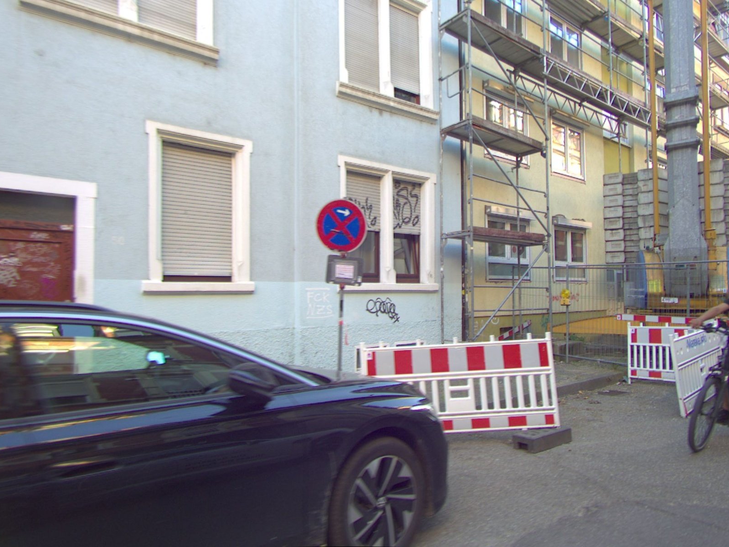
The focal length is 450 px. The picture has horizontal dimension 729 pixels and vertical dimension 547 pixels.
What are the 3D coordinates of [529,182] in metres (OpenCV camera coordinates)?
(4.14, -2.19, 11.44)

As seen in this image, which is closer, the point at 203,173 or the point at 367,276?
the point at 203,173

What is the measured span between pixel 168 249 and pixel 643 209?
11.2 m

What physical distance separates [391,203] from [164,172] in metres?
4.05

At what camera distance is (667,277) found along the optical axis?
9665 millimetres

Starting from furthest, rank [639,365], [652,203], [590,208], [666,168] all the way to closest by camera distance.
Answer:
1. [590,208]
2. [652,203]
3. [666,168]
4. [639,365]

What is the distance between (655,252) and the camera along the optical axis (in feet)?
34.2

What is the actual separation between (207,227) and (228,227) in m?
0.33

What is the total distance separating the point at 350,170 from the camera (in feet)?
26.4

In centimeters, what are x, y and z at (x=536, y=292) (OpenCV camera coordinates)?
(433, 48, 1149)

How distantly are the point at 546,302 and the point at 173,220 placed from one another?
25.2ft

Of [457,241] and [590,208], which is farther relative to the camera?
[590,208]

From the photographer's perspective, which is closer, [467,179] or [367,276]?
[367,276]

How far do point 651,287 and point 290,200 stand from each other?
7.93 metres

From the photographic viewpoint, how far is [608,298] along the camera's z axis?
14243 mm

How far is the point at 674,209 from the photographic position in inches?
370

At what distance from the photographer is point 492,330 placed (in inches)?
409

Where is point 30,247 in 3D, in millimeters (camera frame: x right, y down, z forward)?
(-4092, -310, 5365)

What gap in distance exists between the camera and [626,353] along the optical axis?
10.2 metres

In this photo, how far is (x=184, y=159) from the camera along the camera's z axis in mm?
6408

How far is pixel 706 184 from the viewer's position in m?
10.9

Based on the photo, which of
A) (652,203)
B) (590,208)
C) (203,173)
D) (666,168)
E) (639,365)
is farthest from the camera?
(590,208)

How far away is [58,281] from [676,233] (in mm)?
10921
